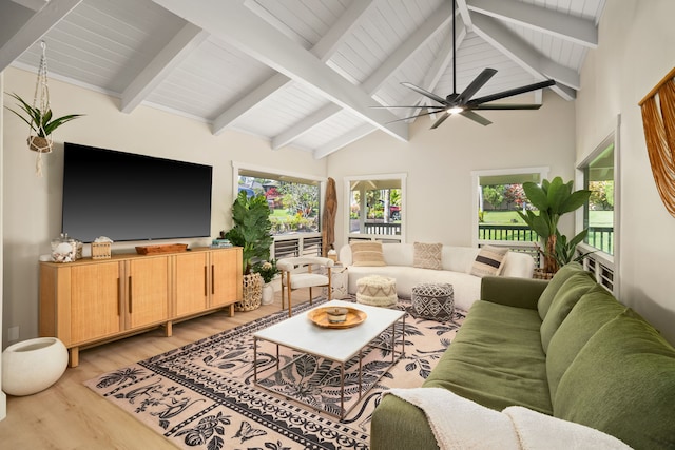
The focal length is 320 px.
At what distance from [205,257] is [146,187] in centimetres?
100

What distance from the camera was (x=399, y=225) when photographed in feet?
20.0

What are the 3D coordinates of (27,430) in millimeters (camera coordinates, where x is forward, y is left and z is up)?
(1883, 1846, -1227)

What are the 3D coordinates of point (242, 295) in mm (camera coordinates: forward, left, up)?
(4152, 1256, -930)

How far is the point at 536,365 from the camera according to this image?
5.76 feet

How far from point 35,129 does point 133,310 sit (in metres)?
1.72

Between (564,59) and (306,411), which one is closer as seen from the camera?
(306,411)

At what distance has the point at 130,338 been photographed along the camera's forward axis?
130 inches

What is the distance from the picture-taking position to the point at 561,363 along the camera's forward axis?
141 centimetres

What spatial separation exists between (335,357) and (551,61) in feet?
13.9

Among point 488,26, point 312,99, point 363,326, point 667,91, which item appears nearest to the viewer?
point 667,91

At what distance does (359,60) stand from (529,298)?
324cm

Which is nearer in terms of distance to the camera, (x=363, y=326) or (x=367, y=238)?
(x=363, y=326)

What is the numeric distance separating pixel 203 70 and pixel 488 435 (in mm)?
3871

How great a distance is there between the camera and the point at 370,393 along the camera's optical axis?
7.51ft

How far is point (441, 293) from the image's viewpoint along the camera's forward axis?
3.82 m

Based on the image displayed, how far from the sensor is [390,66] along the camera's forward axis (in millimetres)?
4004

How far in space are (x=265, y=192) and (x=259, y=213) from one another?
102 cm

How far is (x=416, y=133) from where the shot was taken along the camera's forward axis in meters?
5.70

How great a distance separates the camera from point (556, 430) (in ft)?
2.65

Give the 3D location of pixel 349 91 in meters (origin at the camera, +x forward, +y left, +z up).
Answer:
(3.99, -0.15, 1.69)

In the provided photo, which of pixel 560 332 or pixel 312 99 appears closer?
pixel 560 332

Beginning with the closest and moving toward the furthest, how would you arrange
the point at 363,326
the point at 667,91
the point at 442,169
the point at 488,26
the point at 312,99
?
the point at 667,91 < the point at 363,326 < the point at 488,26 < the point at 312,99 < the point at 442,169
